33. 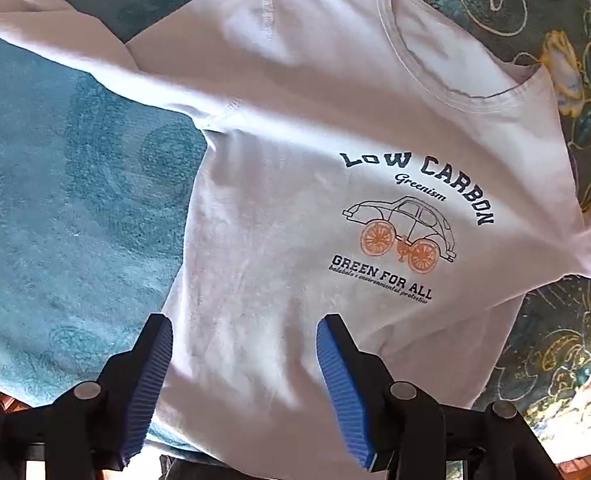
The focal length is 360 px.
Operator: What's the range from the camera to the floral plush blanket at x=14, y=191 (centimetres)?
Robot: 24.9
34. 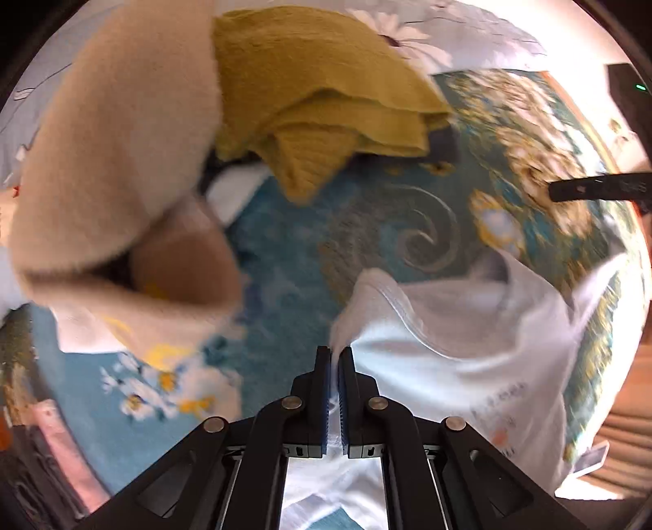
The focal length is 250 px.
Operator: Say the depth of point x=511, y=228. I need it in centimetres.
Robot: 23.3
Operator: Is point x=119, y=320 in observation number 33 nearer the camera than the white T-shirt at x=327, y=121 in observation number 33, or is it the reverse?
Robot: white T-shirt at x=327, y=121 in observation number 33
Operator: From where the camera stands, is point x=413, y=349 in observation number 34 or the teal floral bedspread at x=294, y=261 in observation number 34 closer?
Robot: point x=413, y=349 in observation number 34
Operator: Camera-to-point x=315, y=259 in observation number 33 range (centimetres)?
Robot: 25.7
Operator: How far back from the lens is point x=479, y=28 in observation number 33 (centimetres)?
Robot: 24.0
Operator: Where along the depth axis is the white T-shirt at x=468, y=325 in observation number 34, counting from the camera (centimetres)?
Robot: 15.7
